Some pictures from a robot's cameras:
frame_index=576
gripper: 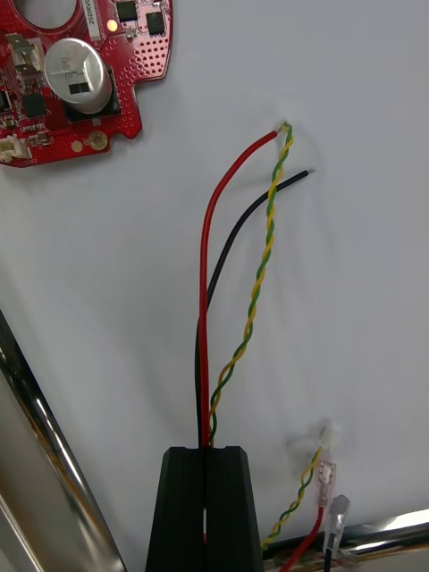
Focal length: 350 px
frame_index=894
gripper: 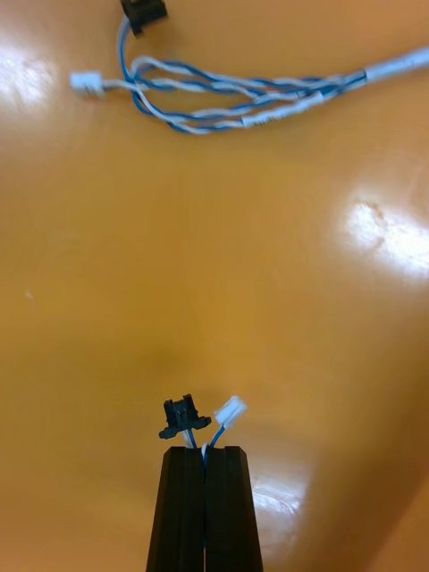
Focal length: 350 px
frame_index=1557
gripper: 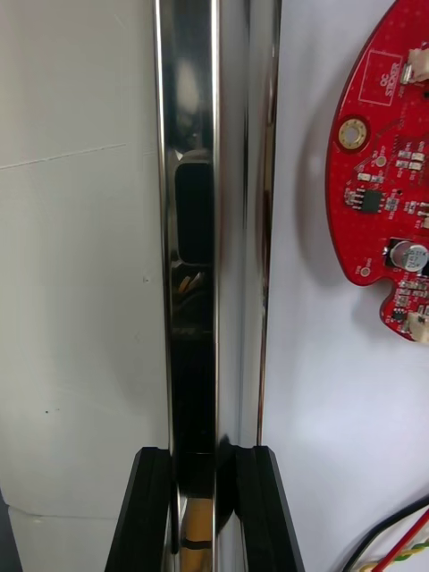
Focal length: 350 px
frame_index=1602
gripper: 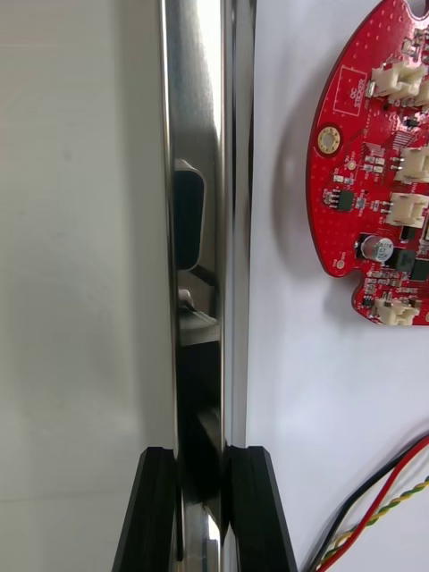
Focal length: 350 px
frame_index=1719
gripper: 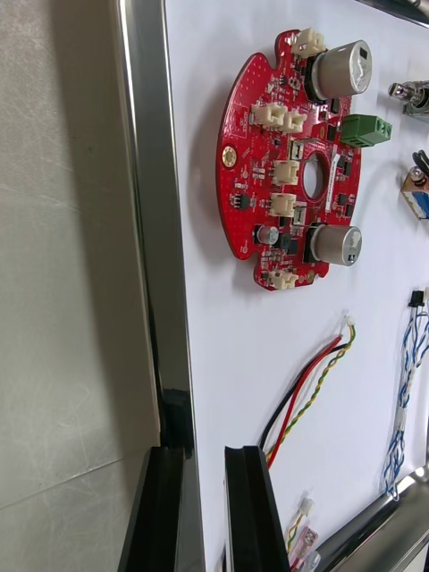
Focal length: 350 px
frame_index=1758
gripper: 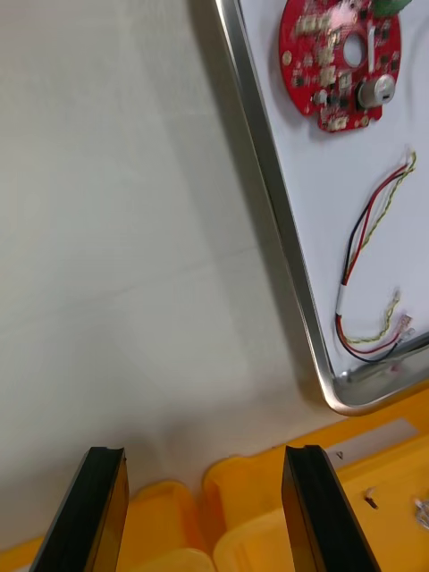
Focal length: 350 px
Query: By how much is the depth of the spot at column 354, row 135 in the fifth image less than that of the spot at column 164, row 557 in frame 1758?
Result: 8.9 cm
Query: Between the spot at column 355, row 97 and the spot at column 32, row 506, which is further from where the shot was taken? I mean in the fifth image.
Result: the spot at column 355, row 97
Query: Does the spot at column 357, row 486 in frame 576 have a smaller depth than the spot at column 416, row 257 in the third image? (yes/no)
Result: no
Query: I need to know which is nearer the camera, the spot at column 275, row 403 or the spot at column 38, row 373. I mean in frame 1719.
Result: the spot at column 38, row 373
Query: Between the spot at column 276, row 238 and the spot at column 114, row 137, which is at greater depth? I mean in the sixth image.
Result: the spot at column 276, row 238
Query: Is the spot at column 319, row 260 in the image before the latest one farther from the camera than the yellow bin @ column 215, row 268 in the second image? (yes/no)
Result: yes
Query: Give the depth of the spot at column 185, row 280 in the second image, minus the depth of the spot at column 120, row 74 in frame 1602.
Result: 2.2 cm
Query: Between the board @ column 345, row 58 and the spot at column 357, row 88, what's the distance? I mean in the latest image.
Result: ~1.9 cm
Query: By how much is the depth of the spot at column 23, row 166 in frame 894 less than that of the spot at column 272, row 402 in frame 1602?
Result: 2.6 cm
